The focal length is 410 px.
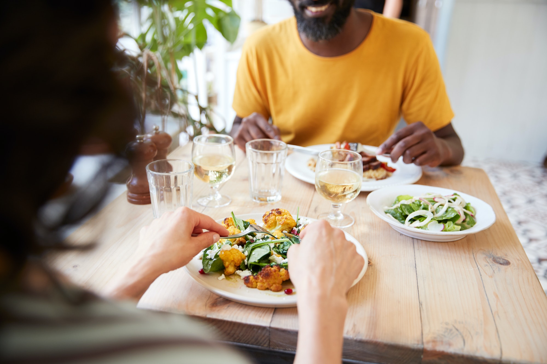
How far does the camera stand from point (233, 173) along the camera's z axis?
145 cm

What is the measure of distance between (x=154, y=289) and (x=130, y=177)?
0.49 meters

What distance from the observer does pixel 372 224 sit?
3.55ft

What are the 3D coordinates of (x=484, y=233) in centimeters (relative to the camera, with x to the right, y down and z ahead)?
(54, 13, 105)

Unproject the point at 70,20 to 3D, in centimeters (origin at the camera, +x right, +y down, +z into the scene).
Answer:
(-18, -14, 36)

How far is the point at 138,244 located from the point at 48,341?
629 mm

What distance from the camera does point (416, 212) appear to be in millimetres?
1029

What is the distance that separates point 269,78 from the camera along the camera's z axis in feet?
6.37

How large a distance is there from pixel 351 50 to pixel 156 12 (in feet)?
4.31

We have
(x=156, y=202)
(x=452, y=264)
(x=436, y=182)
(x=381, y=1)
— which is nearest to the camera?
(x=452, y=264)

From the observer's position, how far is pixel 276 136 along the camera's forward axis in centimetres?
154

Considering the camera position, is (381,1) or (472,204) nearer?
(472,204)

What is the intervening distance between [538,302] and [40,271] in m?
0.83

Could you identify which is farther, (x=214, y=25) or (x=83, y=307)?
(x=214, y=25)

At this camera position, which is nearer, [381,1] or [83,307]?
[83,307]

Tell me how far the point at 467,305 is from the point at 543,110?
4055mm

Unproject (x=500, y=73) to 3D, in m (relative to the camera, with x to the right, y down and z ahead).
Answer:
(2.17, -1.04, 3.96)

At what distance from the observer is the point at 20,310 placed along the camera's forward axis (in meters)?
0.35

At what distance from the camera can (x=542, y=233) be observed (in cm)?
274

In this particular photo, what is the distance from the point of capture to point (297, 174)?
4.45 ft

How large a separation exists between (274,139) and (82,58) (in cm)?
117

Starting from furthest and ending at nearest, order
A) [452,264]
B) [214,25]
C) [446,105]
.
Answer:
[214,25] > [446,105] > [452,264]

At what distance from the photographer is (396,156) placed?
1353 mm
